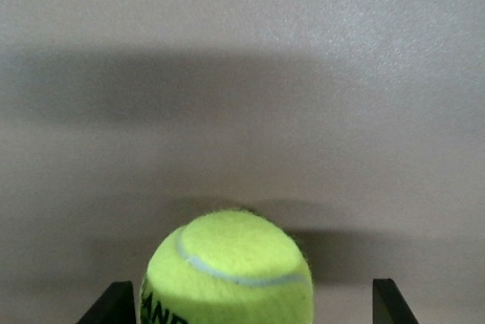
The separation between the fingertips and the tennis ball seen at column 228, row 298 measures 35 millimetres.
